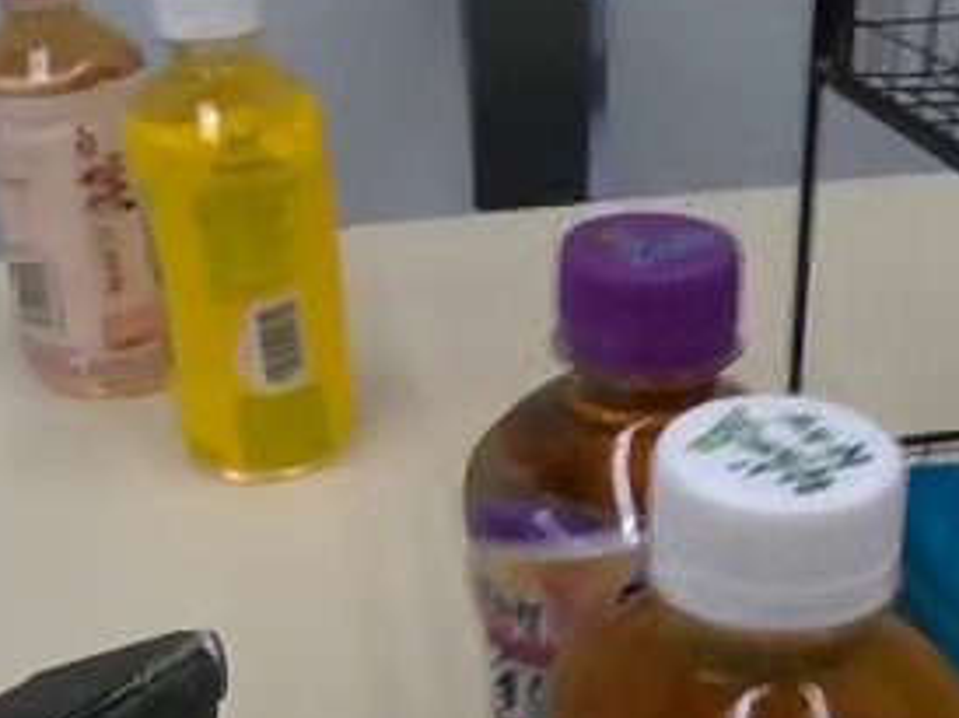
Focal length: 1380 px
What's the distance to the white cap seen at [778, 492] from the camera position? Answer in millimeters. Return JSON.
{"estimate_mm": 156}

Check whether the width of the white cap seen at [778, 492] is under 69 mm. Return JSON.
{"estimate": true}

